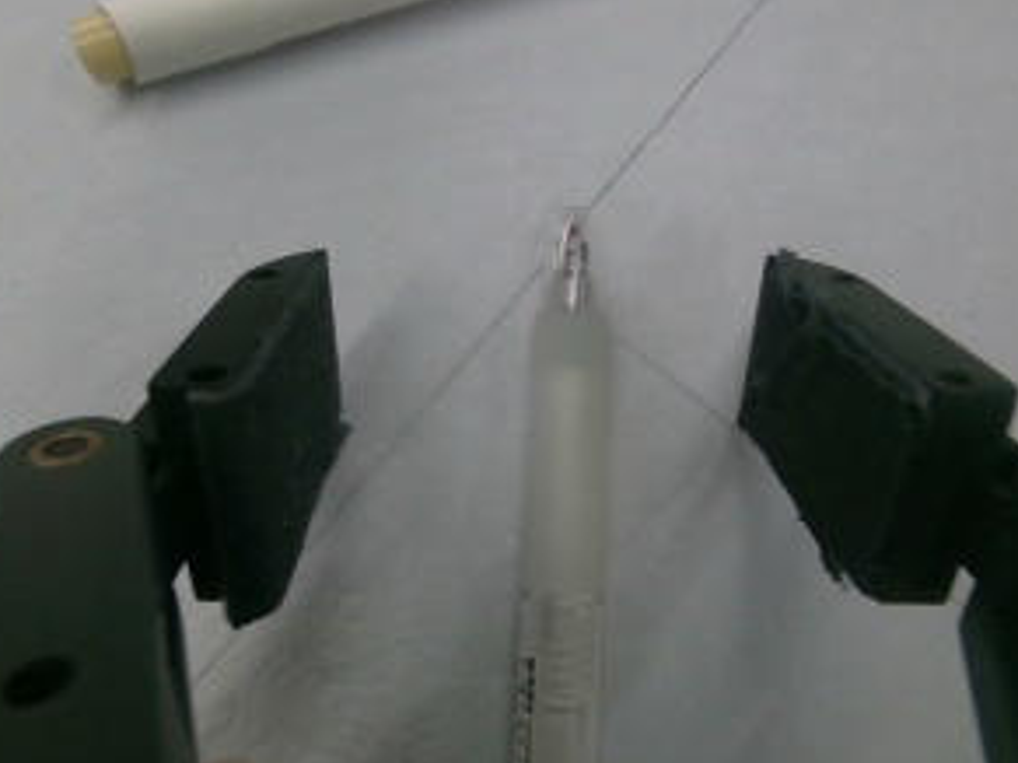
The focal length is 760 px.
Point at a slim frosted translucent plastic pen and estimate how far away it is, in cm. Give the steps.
Location: (557, 540)
Edges: (525, 506), (606, 509)
Size in the image = √((606 − 525)² + (509 − 506)²) = 81 px
Actual size ≈ 1.2 cm
Distance from the camera = focal length × actual size ÷ size in the image = 760 × 1.2 ÷ 81 = 11.3 cm
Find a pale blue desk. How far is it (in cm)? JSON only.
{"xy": [977, 120], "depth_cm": 11.7}
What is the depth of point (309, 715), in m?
0.11
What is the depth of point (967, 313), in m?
0.11
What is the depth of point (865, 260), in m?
0.11
